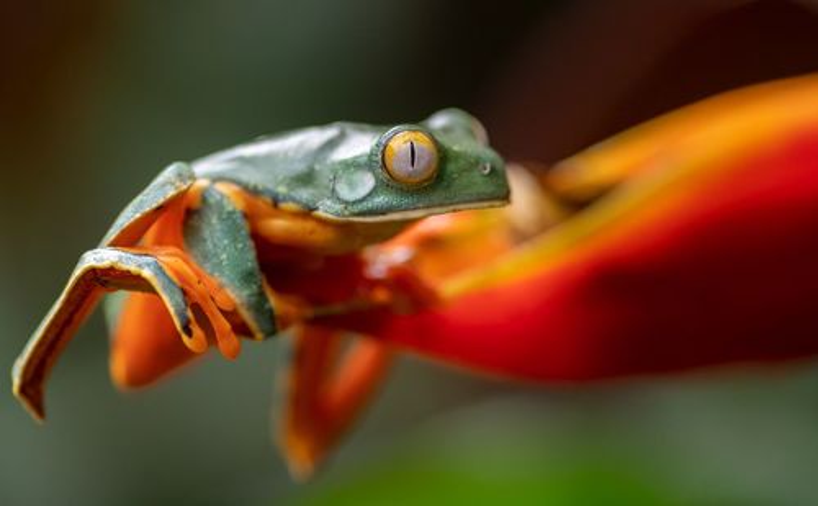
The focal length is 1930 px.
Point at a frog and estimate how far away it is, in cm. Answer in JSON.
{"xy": [262, 241], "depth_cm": 24.5}
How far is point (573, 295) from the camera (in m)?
0.278
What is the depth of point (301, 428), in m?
0.297
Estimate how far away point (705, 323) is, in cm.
28.7
